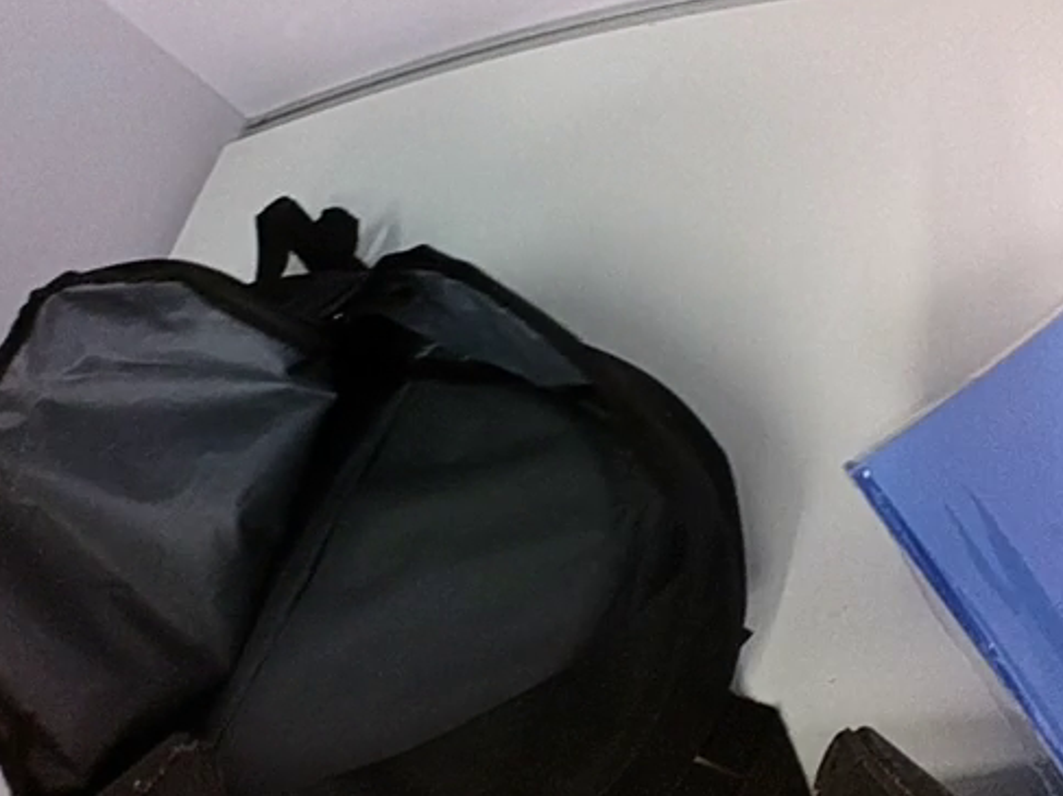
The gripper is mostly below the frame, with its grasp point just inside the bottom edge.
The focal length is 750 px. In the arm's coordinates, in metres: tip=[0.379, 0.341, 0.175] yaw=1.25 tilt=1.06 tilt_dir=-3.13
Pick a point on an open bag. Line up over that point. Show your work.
Open bag: pixel (391, 596)
Spot straight below the gripper: (798, 761)
Error right in the picture ≈ -0.156 m
Error up in the picture ≈ 0.076 m
Picture right, in the arm's axes = (cos(yaw), sin(yaw)) = (cos(1.25), sin(1.25)) = (0.315, 0.949)
Picture up, in the arm's axes = (-sin(yaw), cos(yaw)) = (-0.949, 0.315)
Move = error right × picture right + error up × picture up = -0.156 × (0.315, 0.949) + 0.076 × (-0.949, 0.315) = (-0.121, -0.124) m
New position = tip + move = (0.379, 0.341) + (-0.121, -0.124) = (0.258, 0.217) m
Distance to move = √((-0.121)² + (-0.124)²) = 0.173 m
Lined up already (within 0.02 m)? 0.173 ≥ 0.02, so no
